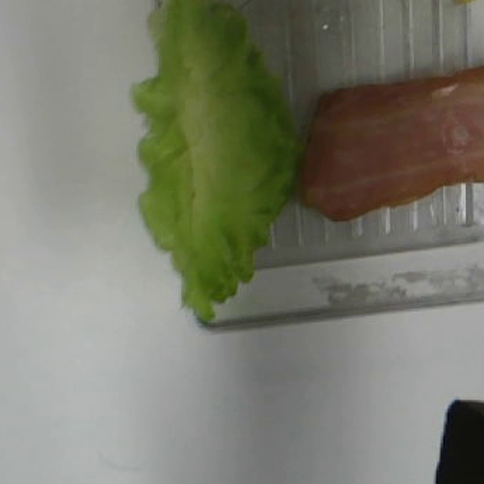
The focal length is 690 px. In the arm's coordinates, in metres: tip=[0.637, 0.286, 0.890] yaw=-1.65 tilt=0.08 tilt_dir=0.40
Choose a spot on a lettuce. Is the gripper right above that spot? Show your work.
Lettuce: pixel (216, 149)
Going straight down, the gripper lands at: (167, 248)
Offset right in the image ~ 0.017 m
Offset up in the image ~ 0.035 m
Image right, in the arm's axes = (cos(yaw), sin(yaw)) = (cos(-1.65), sin(-1.65)) = (-0.079, -0.997)
Image up, in the arm's axes = (-sin(yaw), cos(yaw)) = (0.997, -0.079)
Move = offset right * image right + offset up * image up = 0.017 * (-0.079, -0.997) + 0.035 * (0.997, -0.079) = (0.034, -0.020) m
Target = tip + move = (0.637, 0.286) + (0.034, -0.020) = (0.671, 0.266) m
Distance to move = sqrt(0.034**2 + (-0.020)**2) = 0.039 m
Lined up (within 0.02 m)? 0.039 >= 0.02, so no
